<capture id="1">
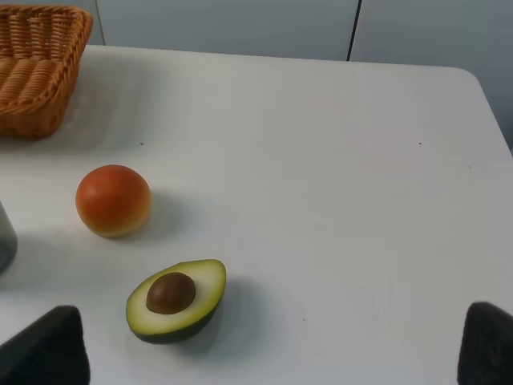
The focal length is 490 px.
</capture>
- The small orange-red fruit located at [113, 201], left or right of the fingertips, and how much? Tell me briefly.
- That's 11.7 cm left.
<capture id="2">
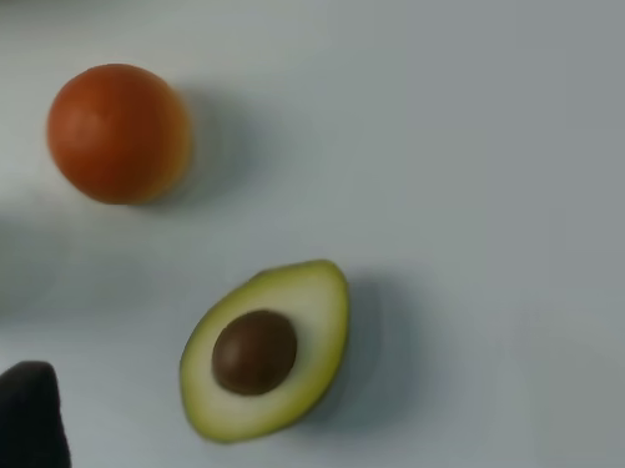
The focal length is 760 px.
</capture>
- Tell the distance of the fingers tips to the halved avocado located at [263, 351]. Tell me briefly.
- Approximately 20.4 cm.
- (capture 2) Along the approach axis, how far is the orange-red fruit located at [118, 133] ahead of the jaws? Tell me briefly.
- Close to 22.1 cm.
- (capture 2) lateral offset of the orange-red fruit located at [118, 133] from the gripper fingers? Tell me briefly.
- 8.8 cm left.
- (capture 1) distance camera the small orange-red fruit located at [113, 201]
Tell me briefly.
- Close to 41.6 cm.
